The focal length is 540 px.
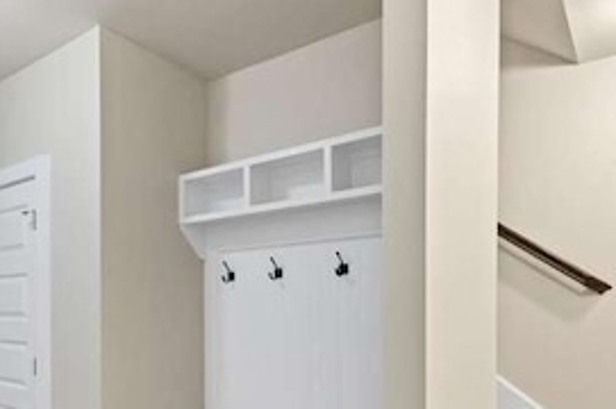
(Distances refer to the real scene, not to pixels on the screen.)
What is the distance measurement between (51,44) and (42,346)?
145 centimetres

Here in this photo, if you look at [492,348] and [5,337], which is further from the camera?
[5,337]

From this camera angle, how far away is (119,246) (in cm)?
237

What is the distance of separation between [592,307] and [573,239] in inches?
13.9

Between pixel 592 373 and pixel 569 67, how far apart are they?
155 cm

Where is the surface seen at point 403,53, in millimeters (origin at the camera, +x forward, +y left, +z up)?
(1656, -243, 401)

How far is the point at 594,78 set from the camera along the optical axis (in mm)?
3058

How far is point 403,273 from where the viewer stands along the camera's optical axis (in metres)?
1.56

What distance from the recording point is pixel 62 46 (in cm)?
261

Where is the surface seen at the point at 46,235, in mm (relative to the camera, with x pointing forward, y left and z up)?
(2523, 1302, -155)

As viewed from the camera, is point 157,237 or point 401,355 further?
point 157,237

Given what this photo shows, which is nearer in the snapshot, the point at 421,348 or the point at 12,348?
the point at 421,348

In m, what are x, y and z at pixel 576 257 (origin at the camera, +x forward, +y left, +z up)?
(2.94, -1.31, -0.30)

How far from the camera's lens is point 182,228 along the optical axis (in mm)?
2715

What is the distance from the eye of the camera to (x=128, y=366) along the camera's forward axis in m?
2.31

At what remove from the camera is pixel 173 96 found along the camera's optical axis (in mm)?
2816

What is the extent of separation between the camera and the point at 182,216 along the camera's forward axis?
8.87ft

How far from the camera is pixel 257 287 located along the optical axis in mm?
2645

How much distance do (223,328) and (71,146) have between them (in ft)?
3.80

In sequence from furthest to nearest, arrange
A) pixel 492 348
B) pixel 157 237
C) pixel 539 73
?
pixel 539 73 > pixel 157 237 > pixel 492 348

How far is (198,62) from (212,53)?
12 cm

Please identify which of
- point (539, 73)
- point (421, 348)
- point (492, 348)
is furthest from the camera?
point (539, 73)

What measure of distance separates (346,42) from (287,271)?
108cm
